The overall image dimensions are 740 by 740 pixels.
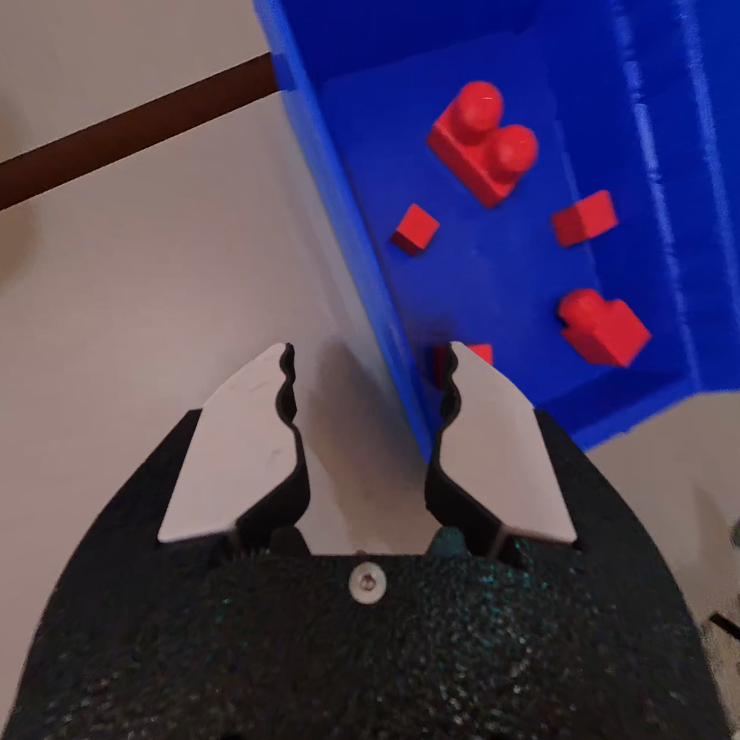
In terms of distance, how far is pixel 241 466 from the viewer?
72 mm

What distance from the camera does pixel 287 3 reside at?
0.145 m

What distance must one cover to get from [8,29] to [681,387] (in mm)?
455

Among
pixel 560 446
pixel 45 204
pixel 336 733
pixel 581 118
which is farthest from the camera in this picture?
pixel 581 118

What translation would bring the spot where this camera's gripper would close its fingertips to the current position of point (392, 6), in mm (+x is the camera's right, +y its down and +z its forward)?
(12, -184, 23)

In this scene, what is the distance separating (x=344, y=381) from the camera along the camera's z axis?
8.70 inches

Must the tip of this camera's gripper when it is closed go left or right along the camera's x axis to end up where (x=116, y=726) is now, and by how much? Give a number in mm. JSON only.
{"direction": "left", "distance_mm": 30}

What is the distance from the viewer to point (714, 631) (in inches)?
59.92

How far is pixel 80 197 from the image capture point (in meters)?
0.179

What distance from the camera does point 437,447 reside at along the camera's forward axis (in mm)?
77

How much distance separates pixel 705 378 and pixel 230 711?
0.999 ft

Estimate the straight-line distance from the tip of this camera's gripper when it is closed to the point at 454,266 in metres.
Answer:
0.121

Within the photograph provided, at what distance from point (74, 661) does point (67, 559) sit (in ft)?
0.752

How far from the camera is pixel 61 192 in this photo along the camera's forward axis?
0.177 meters

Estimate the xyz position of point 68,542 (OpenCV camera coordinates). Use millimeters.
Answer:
(-192, 109, 197)

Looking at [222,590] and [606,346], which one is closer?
[222,590]

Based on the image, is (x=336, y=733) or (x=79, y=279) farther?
(x=79, y=279)

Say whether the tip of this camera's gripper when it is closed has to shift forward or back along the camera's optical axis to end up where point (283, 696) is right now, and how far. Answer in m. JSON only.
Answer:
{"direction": "back", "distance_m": 0.104}

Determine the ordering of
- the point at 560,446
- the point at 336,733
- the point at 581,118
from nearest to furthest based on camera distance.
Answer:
the point at 336,733 → the point at 560,446 → the point at 581,118

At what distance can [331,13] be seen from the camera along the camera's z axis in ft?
0.516

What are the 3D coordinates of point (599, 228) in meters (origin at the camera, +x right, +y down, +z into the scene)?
(0.159, -0.098, 0.215)

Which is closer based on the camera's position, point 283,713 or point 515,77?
point 283,713

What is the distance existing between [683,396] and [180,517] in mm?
299

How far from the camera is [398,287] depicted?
21.9 centimetres

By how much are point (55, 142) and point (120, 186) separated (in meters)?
0.037

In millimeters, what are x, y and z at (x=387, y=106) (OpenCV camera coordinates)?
(11, -173, 204)
